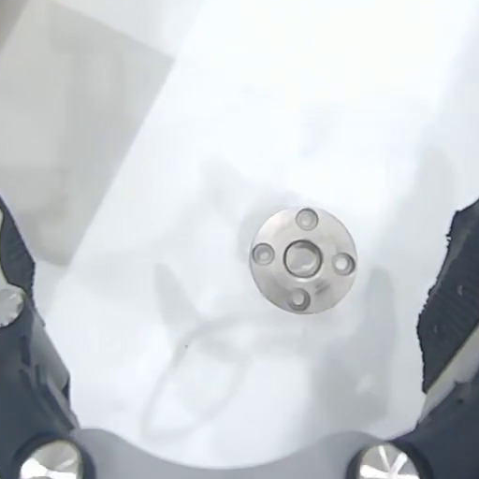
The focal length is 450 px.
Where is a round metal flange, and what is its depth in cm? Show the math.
Location: (303, 254)
Edges: (249, 260), (356, 260)
Span in pixels = 356 − 249 = 107 px
Actual span ≈ 5.6 cm
Depth = focal length × actual span ÷ span in pixels = 450 × 5.6 ÷ 107 = 23.6 cm
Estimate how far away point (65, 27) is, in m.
0.292
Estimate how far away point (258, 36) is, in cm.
27.9
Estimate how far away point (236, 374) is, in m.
0.254
